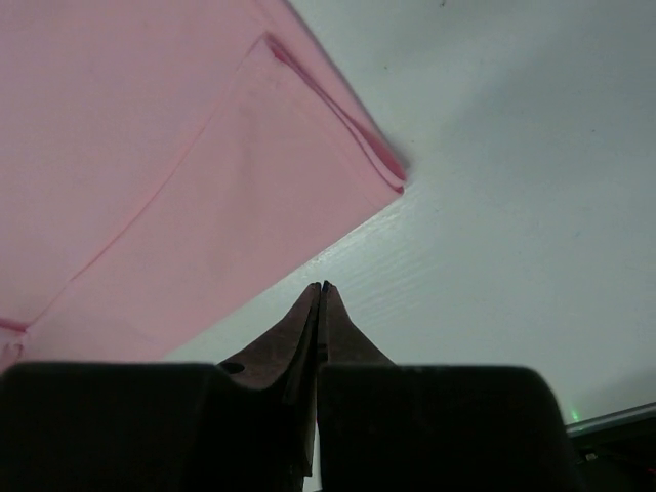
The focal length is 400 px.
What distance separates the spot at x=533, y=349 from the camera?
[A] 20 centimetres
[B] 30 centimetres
B
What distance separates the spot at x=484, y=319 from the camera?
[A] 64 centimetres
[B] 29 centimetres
B
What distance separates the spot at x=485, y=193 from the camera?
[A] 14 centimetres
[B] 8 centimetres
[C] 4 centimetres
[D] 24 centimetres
D
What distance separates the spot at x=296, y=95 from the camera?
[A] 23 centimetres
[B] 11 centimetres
A
